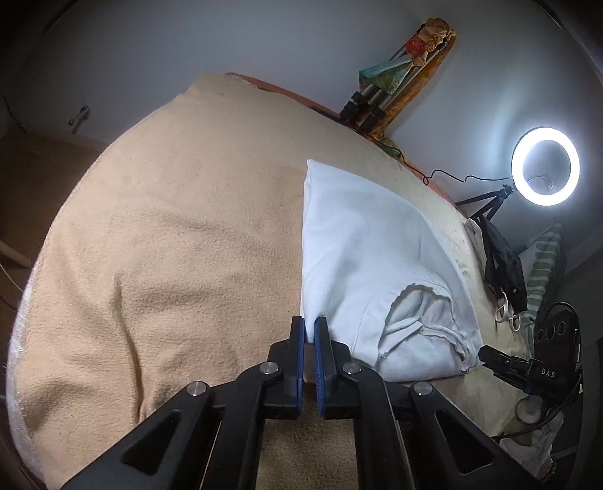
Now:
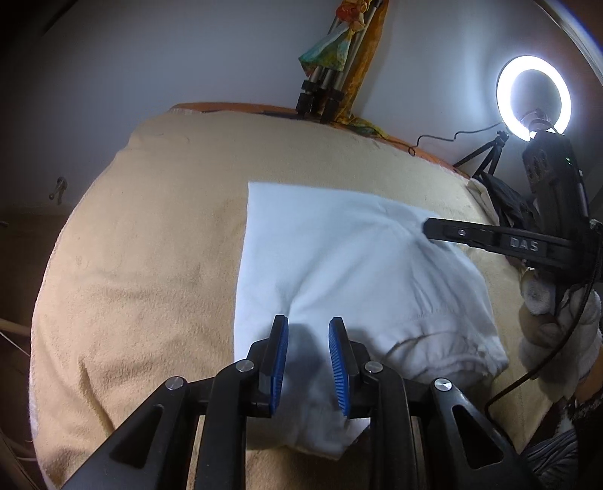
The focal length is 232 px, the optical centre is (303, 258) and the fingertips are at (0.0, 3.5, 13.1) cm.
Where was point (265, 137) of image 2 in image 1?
[315, 128]
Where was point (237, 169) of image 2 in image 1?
[293, 147]
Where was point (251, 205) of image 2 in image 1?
[313, 180]
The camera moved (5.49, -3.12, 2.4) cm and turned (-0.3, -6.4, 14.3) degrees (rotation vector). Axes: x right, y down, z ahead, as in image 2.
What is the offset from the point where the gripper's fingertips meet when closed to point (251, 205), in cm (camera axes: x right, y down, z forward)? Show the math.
Match in image 1: (313, 180)
Lens distortion: small
Corrected for the turn = (313, 180) rotated by (0.3, 6.4, -14.3) degrees = (319, 175)
Disparity in x = 319 - 251 = 68 px
Pixels from centre = 319 - 303 = 16 px
Depth = (focal length * move right - pixels from centre * move ahead) / disparity = (232 * 5.49 - 16 * 2.4) / 68 = (1273.68 - 38.4) / 68 = 1235.28 / 68 = 18.2 cm
Right of the camera ≈ -4.3 cm
Down from the camera ≈ -4.3 cm
Offset = (right, down, depth) - fingertips = (-4.3, -4.3, 18.2) - (0.0, 3.5, 13.1) = (-4.3, -7.8, 5.1) cm
Would closing now pinch that exact spot? no
